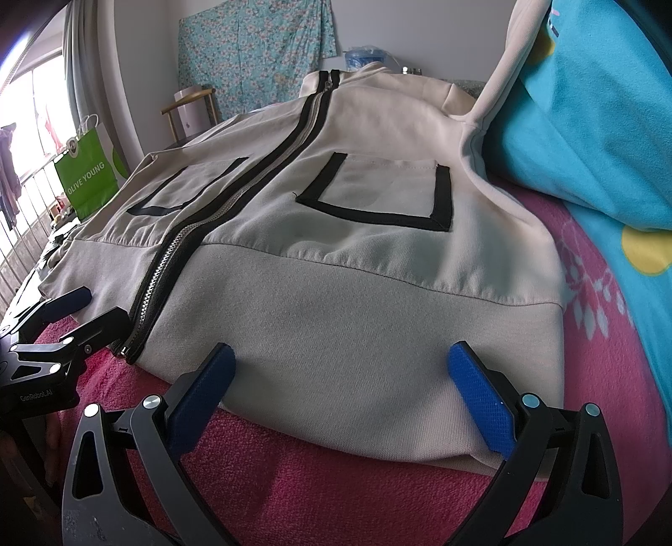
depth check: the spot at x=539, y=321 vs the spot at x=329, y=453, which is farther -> The spot at x=539, y=321
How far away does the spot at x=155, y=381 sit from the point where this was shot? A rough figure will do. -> Around 0.11 meters
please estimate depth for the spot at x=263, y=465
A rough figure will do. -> Around 0.08 meters
